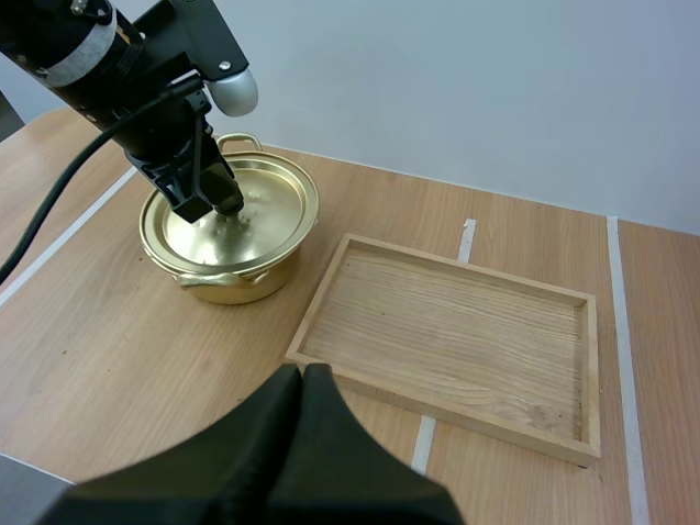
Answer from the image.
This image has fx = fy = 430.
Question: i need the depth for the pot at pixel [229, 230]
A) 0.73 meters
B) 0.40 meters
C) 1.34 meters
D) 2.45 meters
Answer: B)

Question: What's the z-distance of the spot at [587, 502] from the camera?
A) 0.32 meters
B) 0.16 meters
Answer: A)

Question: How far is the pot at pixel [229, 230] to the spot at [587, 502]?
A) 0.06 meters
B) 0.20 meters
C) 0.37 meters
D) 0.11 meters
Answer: C)

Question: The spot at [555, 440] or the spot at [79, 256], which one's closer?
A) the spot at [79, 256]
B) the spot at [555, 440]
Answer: B)

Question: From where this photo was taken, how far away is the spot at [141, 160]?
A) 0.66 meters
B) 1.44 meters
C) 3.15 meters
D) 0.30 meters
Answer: D)

